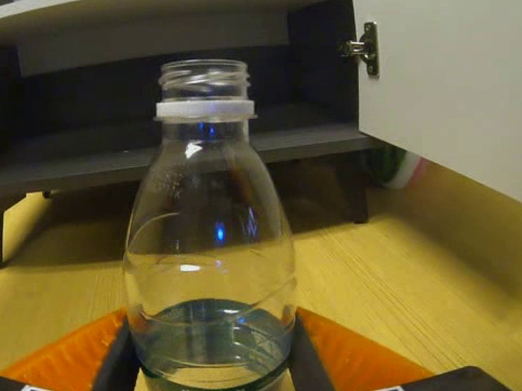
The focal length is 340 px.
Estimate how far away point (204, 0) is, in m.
0.360
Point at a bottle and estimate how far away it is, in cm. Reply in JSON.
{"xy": [208, 250], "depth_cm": 10.0}
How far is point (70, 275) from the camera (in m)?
0.341
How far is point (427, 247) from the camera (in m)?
0.329
